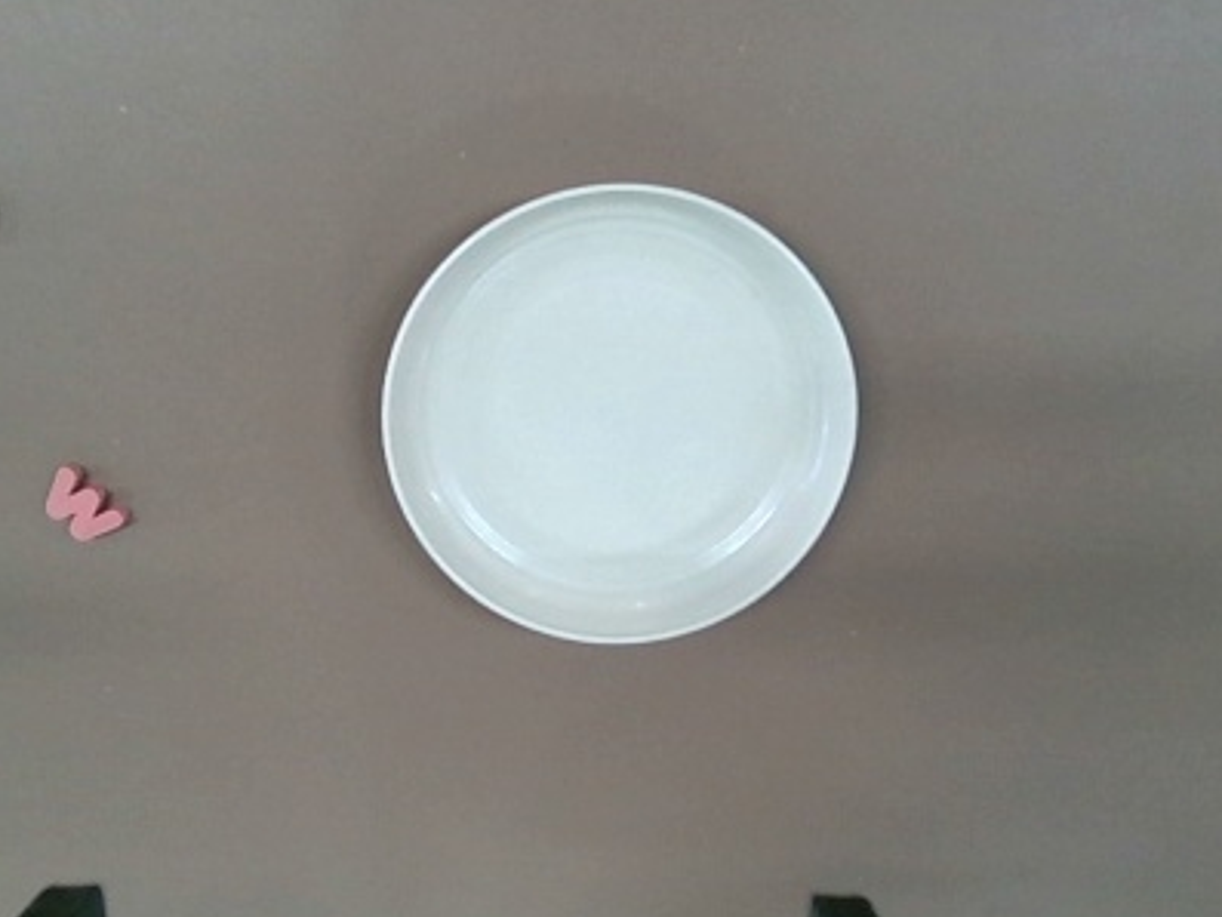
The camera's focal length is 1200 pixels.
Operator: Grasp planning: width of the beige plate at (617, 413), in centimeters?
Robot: In reality, the beige plate at (617, 413) is 20.1 centimeters wide.
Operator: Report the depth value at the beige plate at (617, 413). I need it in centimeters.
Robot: The camera sees the beige plate at (617, 413) at a depth of 51.9 centimeters.
